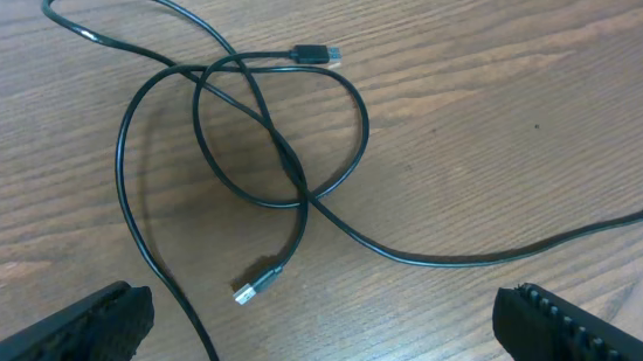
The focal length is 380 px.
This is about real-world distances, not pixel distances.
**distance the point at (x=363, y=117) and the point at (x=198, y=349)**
7.9 inches

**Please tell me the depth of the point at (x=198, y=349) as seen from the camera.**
9.6 inches

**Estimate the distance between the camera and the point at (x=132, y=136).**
11.3 inches

